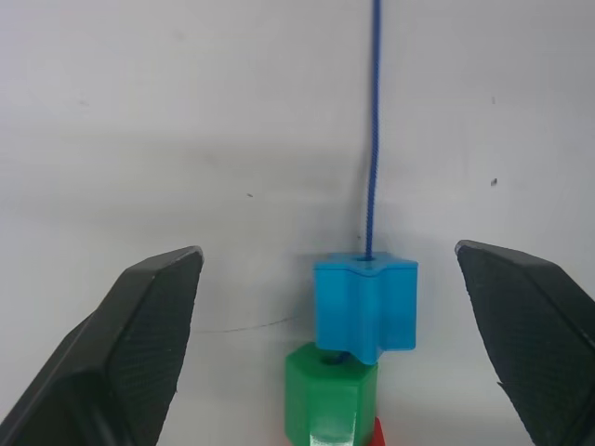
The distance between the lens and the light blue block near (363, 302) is 108 millimeters.
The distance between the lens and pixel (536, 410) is 71 millimeters.
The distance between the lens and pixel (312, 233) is 135 millimeters.
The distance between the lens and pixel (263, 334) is 137 millimeters.
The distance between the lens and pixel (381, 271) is 108 millimeters.
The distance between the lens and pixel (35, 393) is 57 millimeters.
